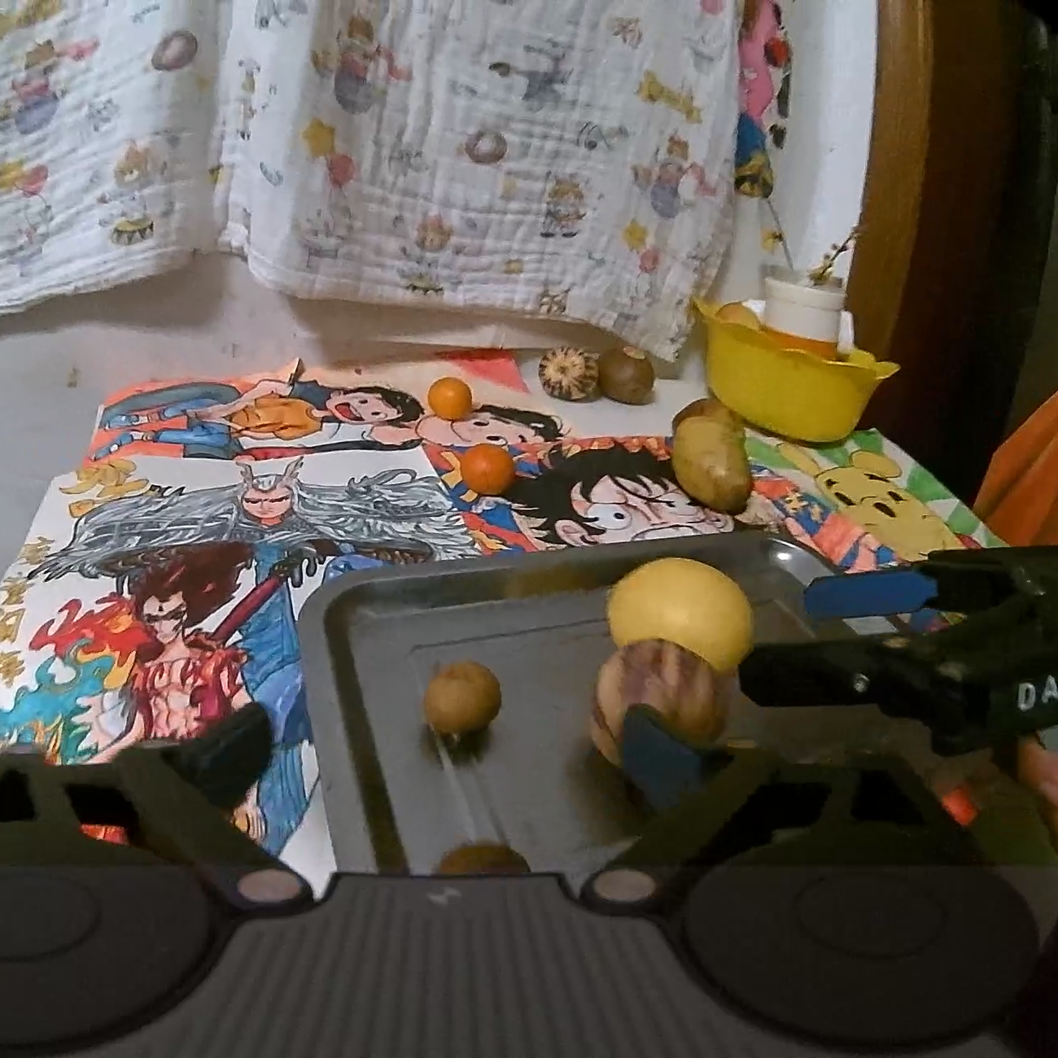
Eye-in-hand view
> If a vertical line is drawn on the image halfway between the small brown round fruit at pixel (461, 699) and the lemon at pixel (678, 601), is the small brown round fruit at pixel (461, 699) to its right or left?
Left.
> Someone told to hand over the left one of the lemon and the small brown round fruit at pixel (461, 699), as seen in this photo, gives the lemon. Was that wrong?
Yes.
